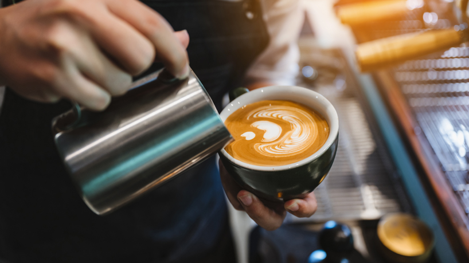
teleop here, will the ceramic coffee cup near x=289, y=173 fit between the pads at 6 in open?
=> yes
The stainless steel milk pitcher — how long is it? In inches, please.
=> 4.6 in
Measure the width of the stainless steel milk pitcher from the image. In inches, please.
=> 2.8 in
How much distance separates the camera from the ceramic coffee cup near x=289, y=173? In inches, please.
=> 11.1 in
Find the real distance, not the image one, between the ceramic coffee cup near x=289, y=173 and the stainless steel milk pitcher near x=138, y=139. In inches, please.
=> 4.6 in
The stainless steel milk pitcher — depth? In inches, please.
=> 10.5 in
